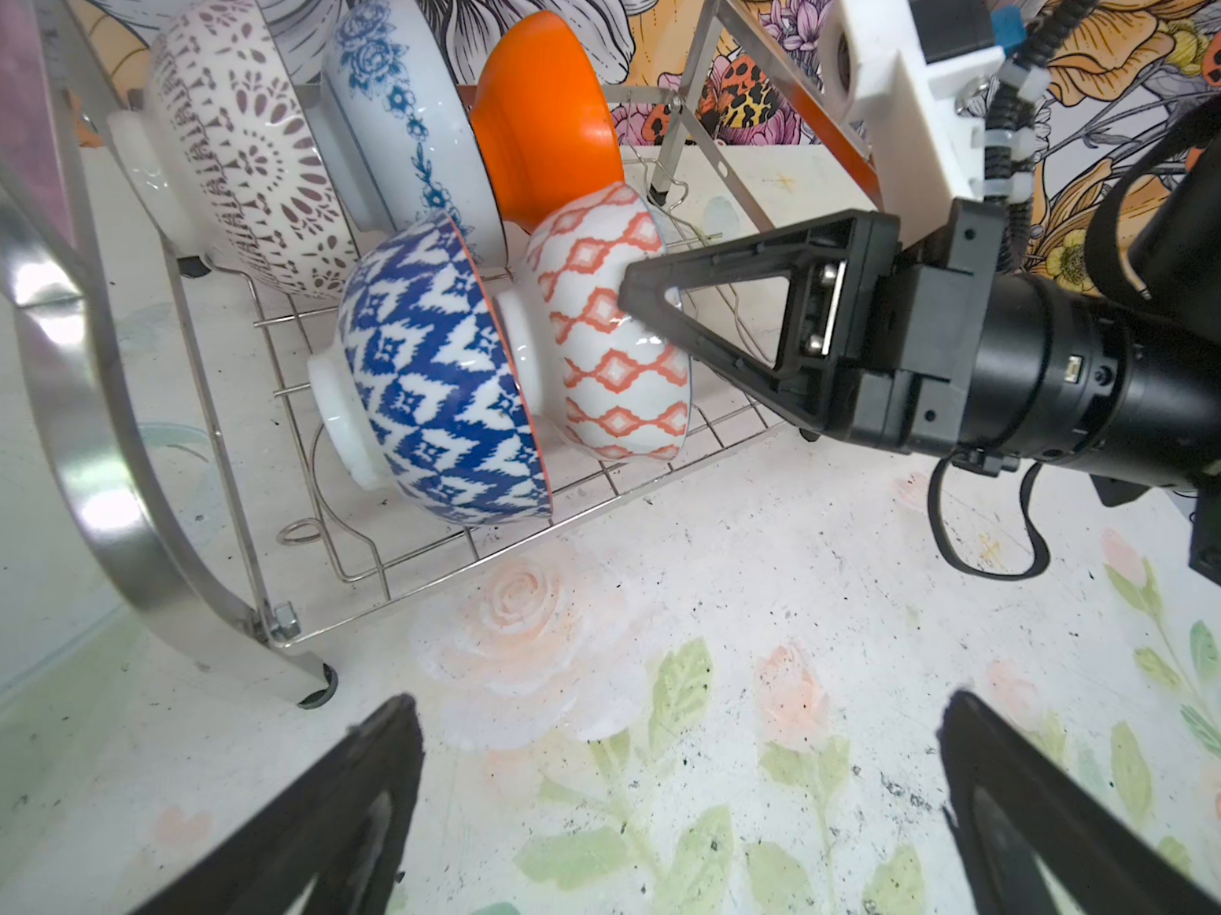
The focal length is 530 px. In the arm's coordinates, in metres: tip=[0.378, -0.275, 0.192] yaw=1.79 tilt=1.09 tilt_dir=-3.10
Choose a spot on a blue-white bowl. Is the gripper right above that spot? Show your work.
Blue-white bowl: at (396, 134)
Where the gripper would land: (551, 783)
Offset right in the picture ≈ -0.101 m
Offset up in the picture ≈ 0.196 m
Picture right, in the arm's axes = (cos(yaw), sin(yaw)) = (cos(1.79), sin(1.79)) = (-0.217, 0.976)
Picture up, in the arm's axes = (-sin(yaw), cos(yaw)) = (-0.976, -0.217)
Move = offset right × picture right + offset up × picture up = -0.101 × (-0.217, 0.976) + 0.196 × (-0.976, -0.217) = (-0.169, -0.141) m
Target = tip + move = (0.378, -0.275) + (-0.169, -0.141) = (0.209, -0.416) m
Length of the move = √((-0.169)² + (-0.141)²) = 0.220 m
Lined up (within 0.02 m)? 0.220 ≥ 0.02, so no
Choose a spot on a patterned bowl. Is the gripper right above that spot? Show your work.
Patterned bowl: at (417, 392)
Where the gripper would land: (551, 783)
Offset right in the picture ≈ -0.065 m
Offset up in the picture ≈ 0.084 m
Picture right, in the arm's axes = (cos(yaw), sin(yaw)) = (cos(1.79), sin(1.79)) = (-0.217, 0.976)
Picture up, in the arm's axes = (-sin(yaw), cos(yaw)) = (-0.976, -0.217)
Move = offset right × picture right + offset up × picture up = -0.065 × (-0.217, 0.976) + 0.084 × (-0.976, -0.217) = (-0.068, -0.082) m
Target = tip + move = (0.378, -0.275) + (-0.068, -0.082) = (0.310, -0.357) m
Length of the move = √((-0.068)² + (-0.082)²) = 0.107 m
Lined up (within 0.02 m)? 0.107 ≥ 0.02, so no
